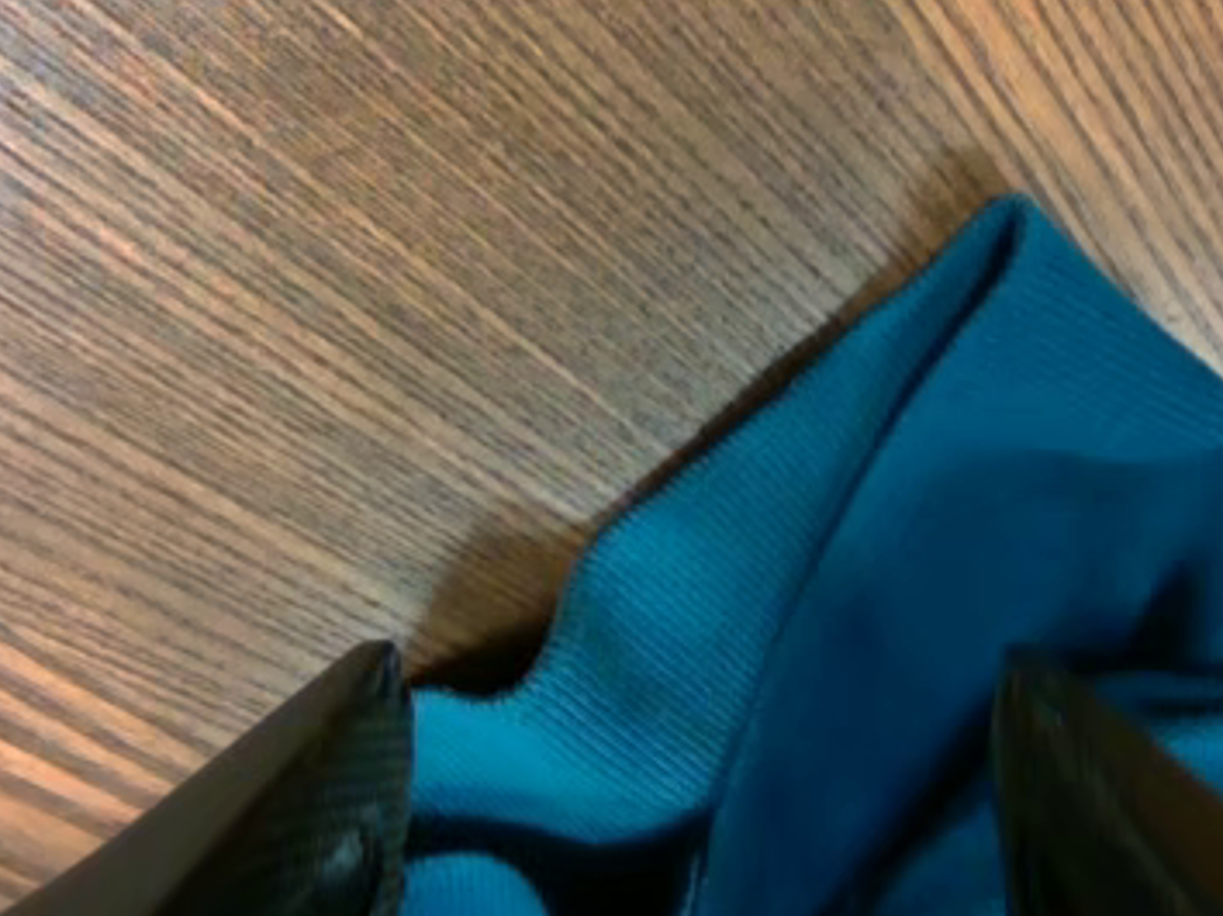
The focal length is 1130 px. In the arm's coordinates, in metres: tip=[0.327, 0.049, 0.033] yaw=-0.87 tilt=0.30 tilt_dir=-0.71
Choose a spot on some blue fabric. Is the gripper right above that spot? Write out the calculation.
Blue fabric: at (1010, 485)
Where the gripper would land: (589, 428)
Error right in the image ≈ 0.053 m
Error up in the image ≈ -0.010 m
Image right, in the arm's axes = (cos(yaw), sin(yaw)) = (cos(-0.87), sin(-0.87)) = (0.645, -0.764)
Image up, in the arm's axes = (-sin(yaw), cos(yaw)) = (0.764, 0.645)
Move = error right × image right + error up × image up = 0.053 × (0.645, -0.764) + (-0.010) × (0.764, 0.645) = (0.027, -0.047) m
New position = tip + move = (0.327, 0.049) + (0.027, -0.047) = (0.354, 0.002) m
Distance to move = √(0.027² + (-0.047)²) = 0.054 m
Lined up (within 0.02 m)? 0.054 ≥ 0.02, so no
